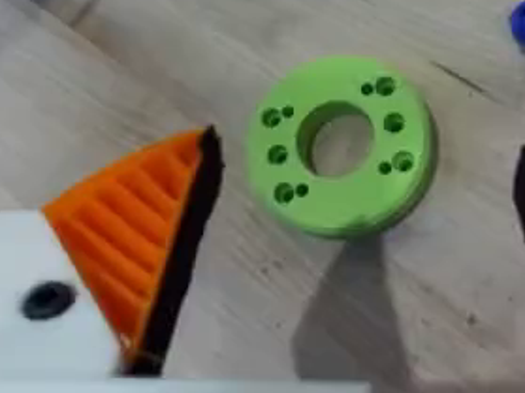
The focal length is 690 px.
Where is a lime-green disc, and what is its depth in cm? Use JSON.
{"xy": [349, 205], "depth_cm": 31.0}
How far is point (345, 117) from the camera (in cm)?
34.1
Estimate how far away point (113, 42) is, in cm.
39.2
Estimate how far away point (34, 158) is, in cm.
37.8
